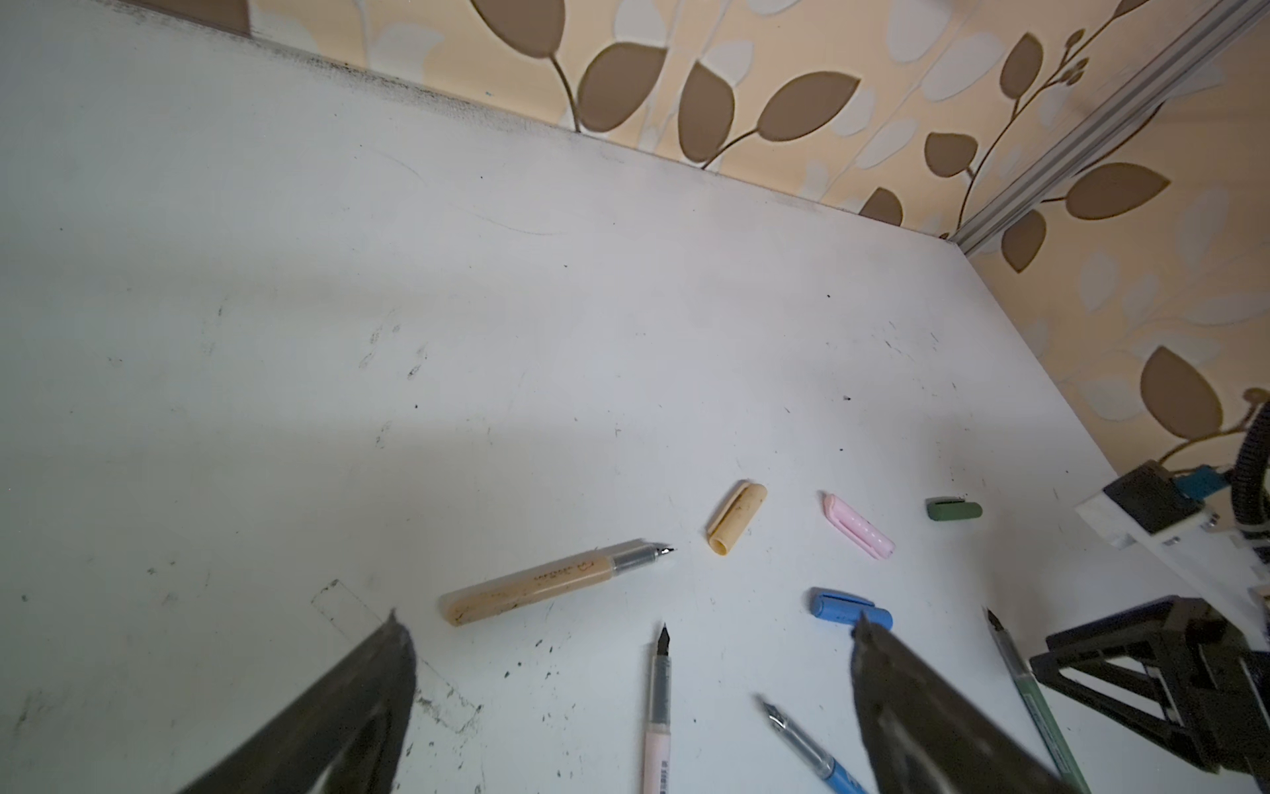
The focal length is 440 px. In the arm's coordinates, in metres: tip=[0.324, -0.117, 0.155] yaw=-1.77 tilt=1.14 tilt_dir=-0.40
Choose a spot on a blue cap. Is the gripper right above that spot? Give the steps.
Blue cap: pixel (840, 607)
Spot straight below the gripper: (507, 704)
Error right in the image ≈ 0.200 m
Error up in the image ≈ 0.050 m
Image right, in the arm's axes = (cos(yaw), sin(yaw)) = (cos(-1.77), sin(-1.77)) = (-0.198, -0.980)
Image up, in the arm's axes = (-sin(yaw), cos(yaw)) = (0.980, -0.198)
Move = error right × image right + error up × image up = 0.200 × (-0.198, -0.980) + 0.050 × (0.980, -0.198) = (0.009, -0.206) m
Goal = tip + move = (0.324, -0.117) + (0.009, -0.206) = (0.333, -0.323) m
Distance to move = √(0.009² + (-0.206)²) = 0.206 m
Lined up (within 0.02 m)? 0.206 ≥ 0.02, so no
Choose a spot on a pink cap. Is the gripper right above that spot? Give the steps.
Pink cap: pixel (848, 522)
Spot straight below the gripper: (507, 704)
Error right in the image ≈ 0.227 m
Error up in the image ≈ 0.106 m
Image right, in the arm's axes = (cos(yaw), sin(yaw)) = (cos(-1.77), sin(-1.77)) = (-0.198, -0.980)
Image up, in the arm's axes = (-sin(yaw), cos(yaw)) = (0.980, -0.198)
Move = error right × image right + error up × image up = 0.227 × (-0.198, -0.980) + 0.106 × (0.980, -0.198) = (0.059, -0.243) m
Goal = tip + move = (0.324, -0.117) + (0.059, -0.243) = (0.383, -0.360) m
Distance to move = √(0.059² + (-0.243)²) = 0.250 m
Lined up (within 0.02 m)? 0.250 ≥ 0.02, so no
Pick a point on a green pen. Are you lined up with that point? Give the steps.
Green pen: pixel (1029, 690)
Spot straight below the gripper: (507, 704)
Error right in the image ≈ 0.370 m
Error up in the image ≈ 0.010 m
Image right, in the arm's axes = (cos(yaw), sin(yaw)) = (cos(-1.77), sin(-1.77)) = (-0.198, -0.980)
Image up, in the arm's axes = (-sin(yaw), cos(yaw)) = (0.980, -0.198)
Move = error right × image right + error up × image up = 0.370 × (-0.198, -0.980) + 0.010 × (0.980, -0.198) = (-0.063, -0.365) m
Goal = tip + move = (0.324, -0.117) + (-0.063, -0.365) = (0.261, -0.482) m
Distance to move = √((-0.063)² + (-0.365)²) = 0.370 m
Lined up (within 0.02 m)? 0.370 ≥ 0.02, so no
